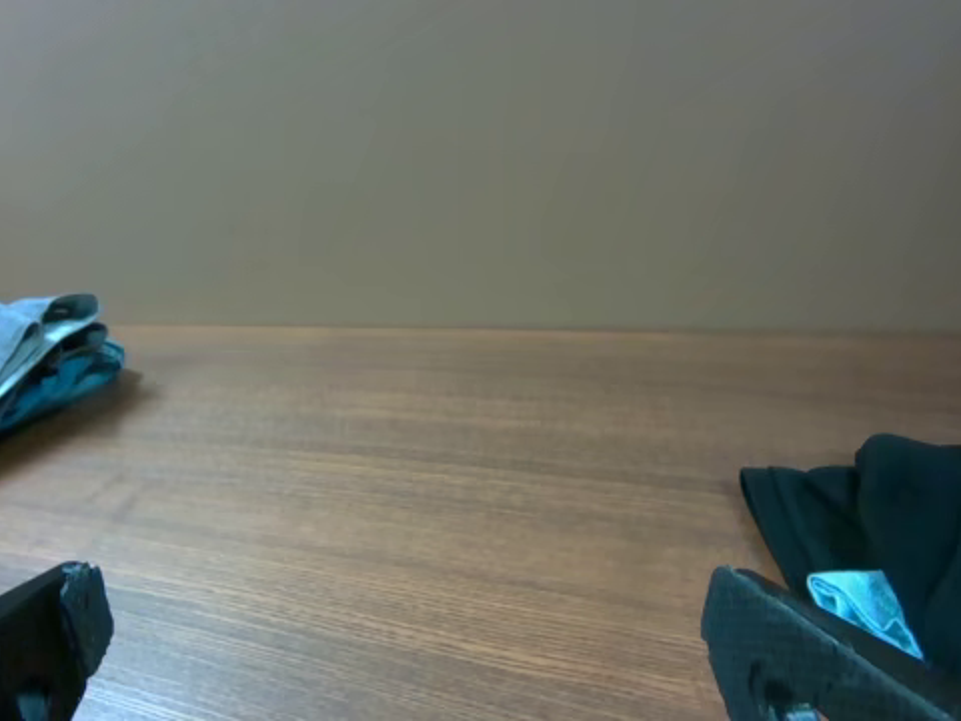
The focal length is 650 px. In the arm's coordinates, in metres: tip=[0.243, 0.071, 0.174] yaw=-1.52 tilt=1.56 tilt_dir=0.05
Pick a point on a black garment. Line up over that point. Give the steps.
Black garment: pixel (945, 531)
Where the gripper would land: below the image
Gap right in the image: about 0.235 m
Gap up in the image: about 0.170 m
Image right, in the arm's axes = (cos(yaw), sin(yaw)) = (cos(-1.52), sin(-1.52)) = (0.051, -0.999)
Image up, in the arm's axes = (-sin(yaw), cos(yaw)) = (0.999, 0.051)
Move = gap right * image right + gap up * image up = 0.235 * (0.051, -0.999) + 0.170 * (0.999, 0.051) = (0.182, -0.226) m
Goal = tip + move = (0.243, 0.071) + (0.182, -0.226) = (0.425, -0.155) m
Length of the move = sqrt(0.182^2 + (-0.226)^2) = 0.290 m
Lined up before moving (within 0.02 m)? 0.290 >= 0.02, so no
